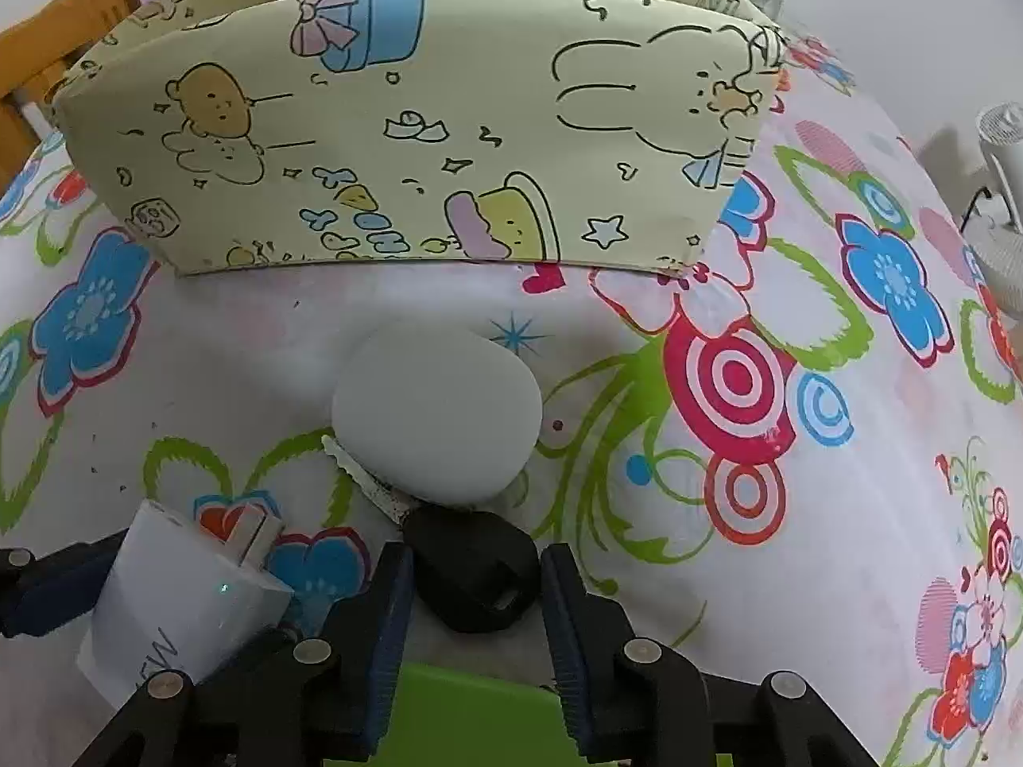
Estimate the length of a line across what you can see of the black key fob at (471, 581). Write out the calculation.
True size ≈ 3.2 cm
Opposite edges: (471, 511), (471, 634)
Size in pixels = 634 - 511 = 123 px
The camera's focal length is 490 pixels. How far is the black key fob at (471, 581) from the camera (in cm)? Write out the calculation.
Depth = focal length · true size / size in pixels = 490 · 3.2 / 123 = 12.7 cm
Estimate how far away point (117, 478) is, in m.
0.137
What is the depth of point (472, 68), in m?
0.083
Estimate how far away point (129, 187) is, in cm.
10.9
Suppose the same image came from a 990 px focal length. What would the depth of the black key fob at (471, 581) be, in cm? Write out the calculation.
Depth = focal length · true size / size in pixels = 990 · 3.2 / 123 = 25.8 cm
